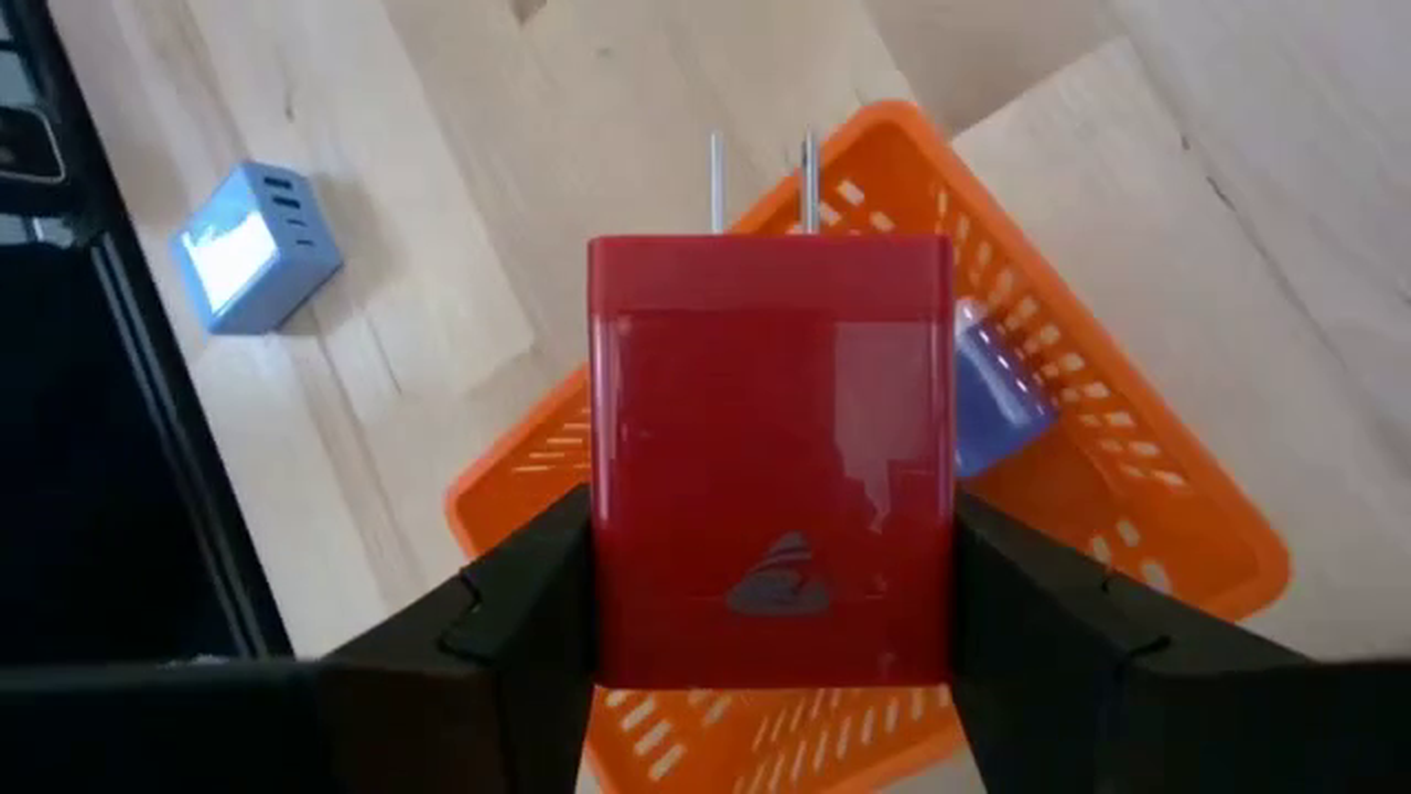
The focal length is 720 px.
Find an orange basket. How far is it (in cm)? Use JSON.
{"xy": [1118, 486], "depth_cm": 16.9}
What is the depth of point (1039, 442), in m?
0.179
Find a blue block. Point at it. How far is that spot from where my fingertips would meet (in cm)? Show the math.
Where the fingertips would meet: at (773, 515), depth ≈ 10.9 cm
Blue block: at (252, 245), depth ≈ 26.4 cm
Forward = object depth - fingertip depth = 26.4 - 10.9 = 15.5 cm
Right of the fingertips ≈ -17.8 cm
Down from the fingertips ≈ -7.3 cm
Straight-line distance = sqrt(forward^2 + right^2 + down^2) = sqrt(15.5^2 + (-17.8)^2 + (-7.3)^2) = 24.7 cm
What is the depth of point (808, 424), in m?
0.084
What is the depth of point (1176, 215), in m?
0.165
